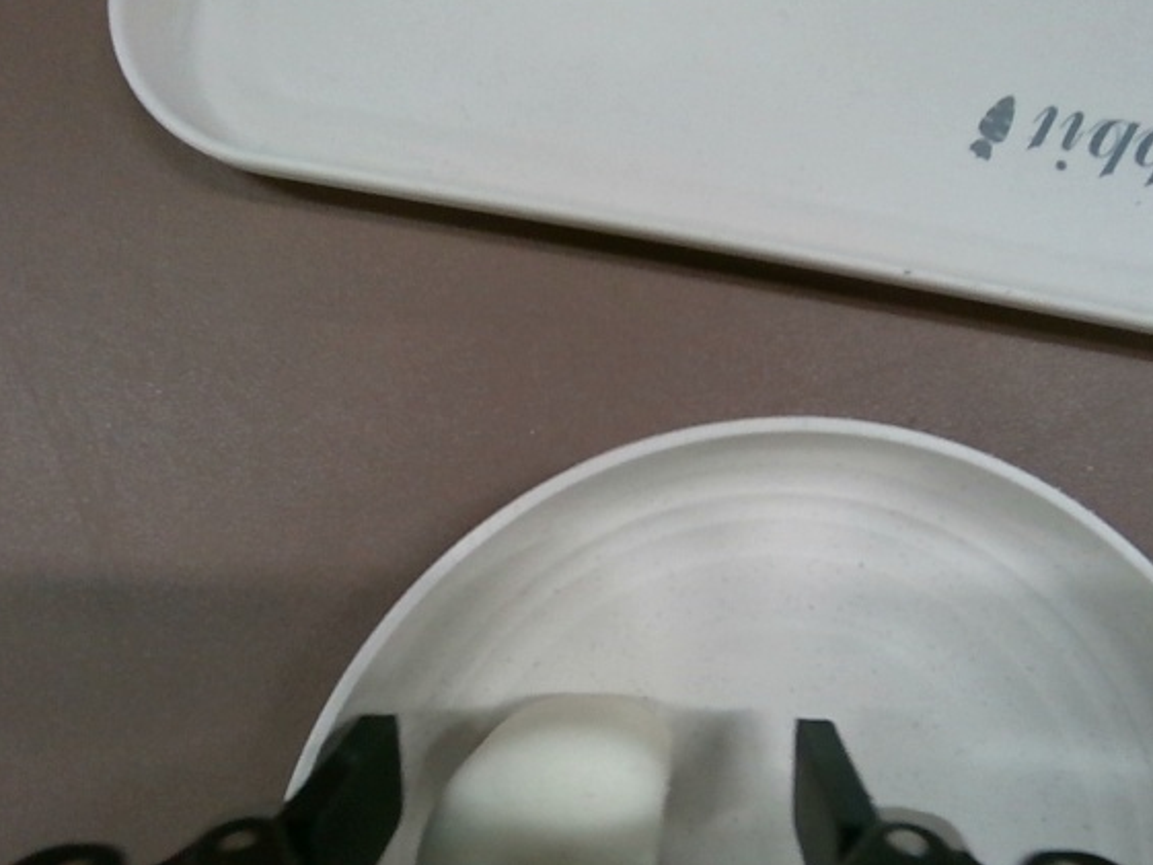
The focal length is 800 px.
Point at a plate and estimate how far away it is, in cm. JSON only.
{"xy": [907, 590], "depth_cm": 16.3}
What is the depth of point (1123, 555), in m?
0.15
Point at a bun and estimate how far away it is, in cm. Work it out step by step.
Position in the image: (547, 796)
Edges: (426, 826), (664, 826)
Span in the image = 664 - 426 = 238 px
Actual span: about 4.2 cm
Depth = focal length * actual span / span in the image = 800 * 4.2 / 238 = 14.1 cm
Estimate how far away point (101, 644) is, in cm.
16.4
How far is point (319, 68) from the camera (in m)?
0.17
